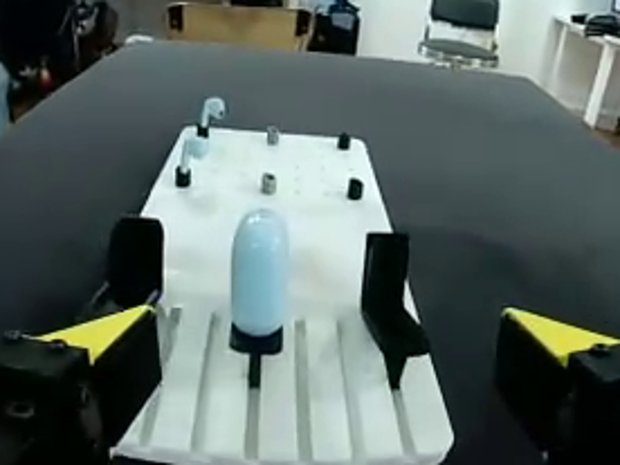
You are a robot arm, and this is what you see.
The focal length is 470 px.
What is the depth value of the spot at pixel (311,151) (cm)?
About 39 cm from the camera.
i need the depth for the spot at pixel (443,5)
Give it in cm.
It's roughly 187 cm from the lens.
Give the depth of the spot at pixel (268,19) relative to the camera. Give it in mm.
The depth is 1398 mm.
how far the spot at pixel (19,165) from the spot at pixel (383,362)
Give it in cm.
Roughly 31 cm.
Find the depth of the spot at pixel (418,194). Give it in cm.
It's about 36 cm away.
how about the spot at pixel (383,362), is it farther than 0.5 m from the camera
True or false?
false
